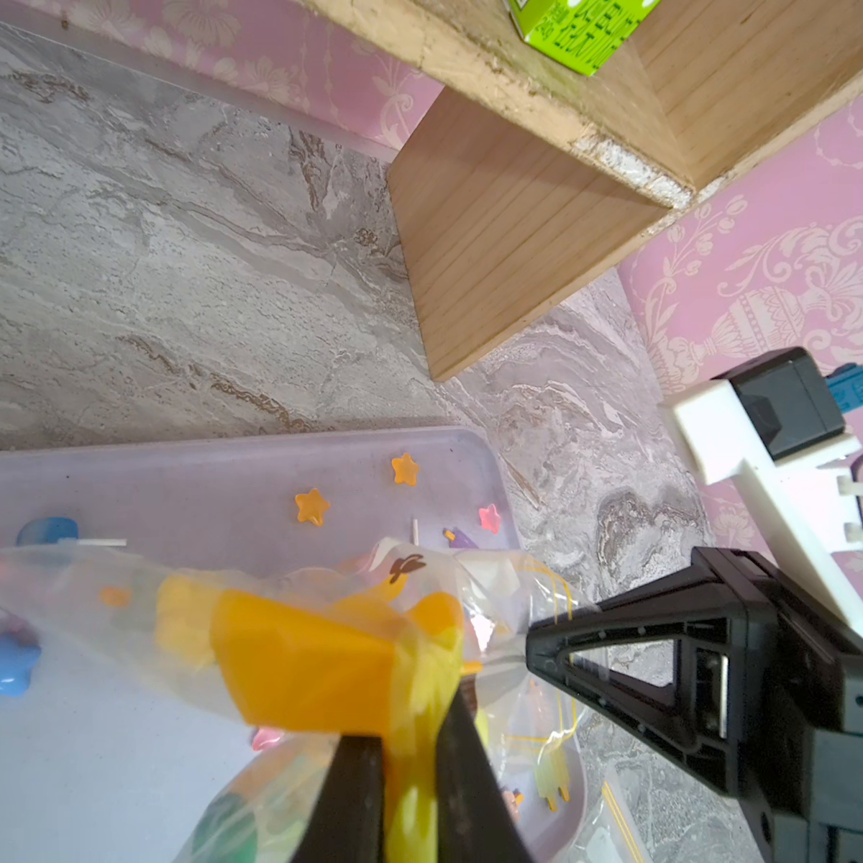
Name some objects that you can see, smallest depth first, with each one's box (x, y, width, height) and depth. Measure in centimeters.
1. orange star: [295, 489, 36, 37]; 29.3 cm
2. orange star: [391, 452, 28, 35]; 34.1 cm

